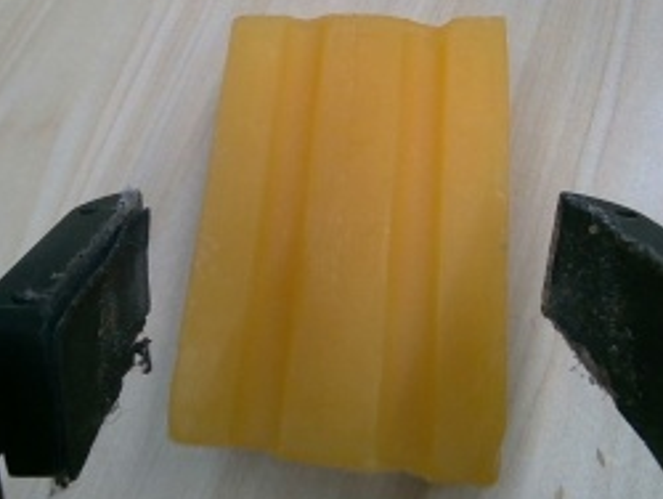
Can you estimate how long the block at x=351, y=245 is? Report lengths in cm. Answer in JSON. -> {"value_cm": 10.4}
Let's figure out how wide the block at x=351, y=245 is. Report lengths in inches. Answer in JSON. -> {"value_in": 2.7}
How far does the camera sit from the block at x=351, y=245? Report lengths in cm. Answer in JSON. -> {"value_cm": 12.8}
